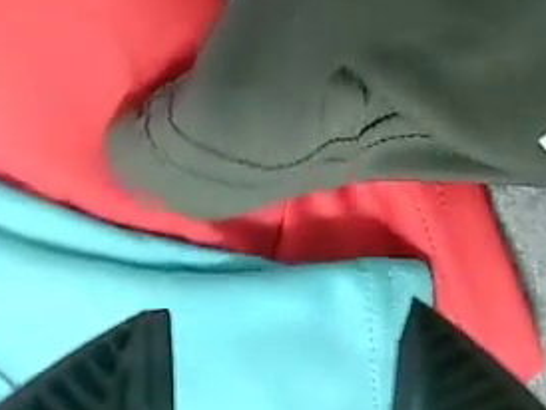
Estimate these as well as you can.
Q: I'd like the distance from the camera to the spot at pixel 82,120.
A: around 18.4 cm
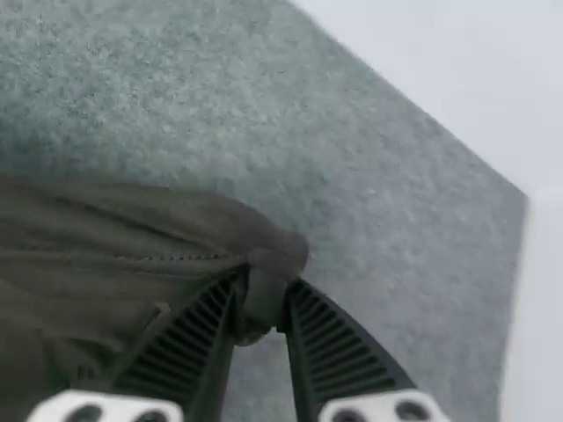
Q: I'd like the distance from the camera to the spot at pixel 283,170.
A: around 36.5 cm
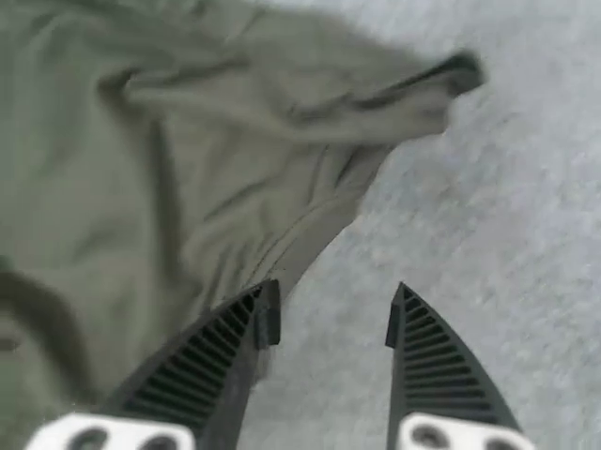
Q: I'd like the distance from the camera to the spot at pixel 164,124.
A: around 21.9 cm
